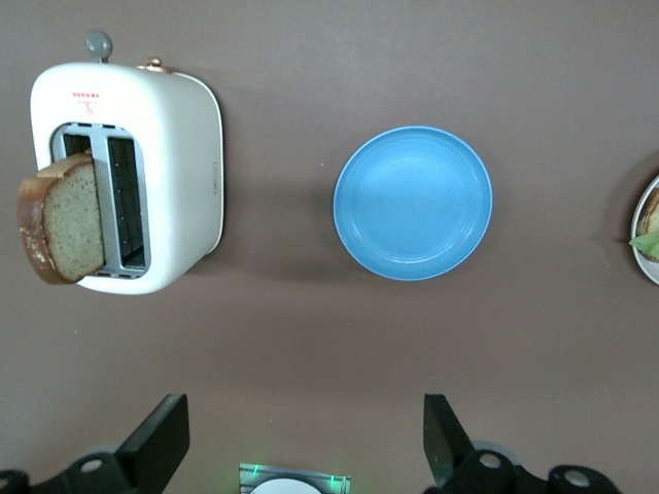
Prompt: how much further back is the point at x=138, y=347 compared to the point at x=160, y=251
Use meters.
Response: around 0.233 m

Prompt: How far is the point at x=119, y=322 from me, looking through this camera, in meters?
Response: around 0.613 m

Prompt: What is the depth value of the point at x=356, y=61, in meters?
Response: around 0.473 m

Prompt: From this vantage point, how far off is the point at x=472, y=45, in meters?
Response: around 0.460 m

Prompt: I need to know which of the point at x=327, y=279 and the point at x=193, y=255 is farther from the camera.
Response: the point at x=327, y=279

